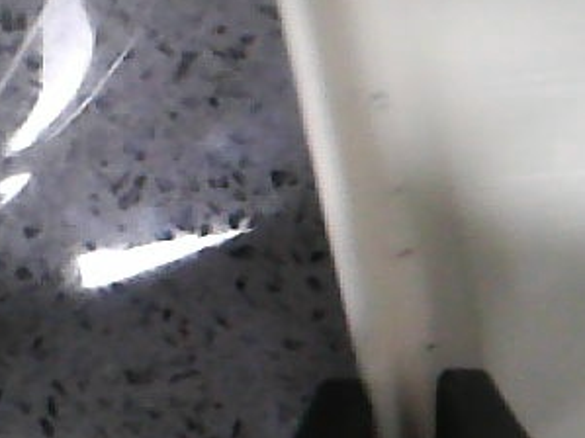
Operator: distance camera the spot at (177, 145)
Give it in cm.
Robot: 12.0
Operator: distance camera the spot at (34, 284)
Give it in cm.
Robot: 12.6
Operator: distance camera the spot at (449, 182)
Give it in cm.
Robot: 11.5
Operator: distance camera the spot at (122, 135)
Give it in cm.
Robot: 12.1
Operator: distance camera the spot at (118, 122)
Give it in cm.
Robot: 12.0
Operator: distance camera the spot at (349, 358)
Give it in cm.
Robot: 12.3
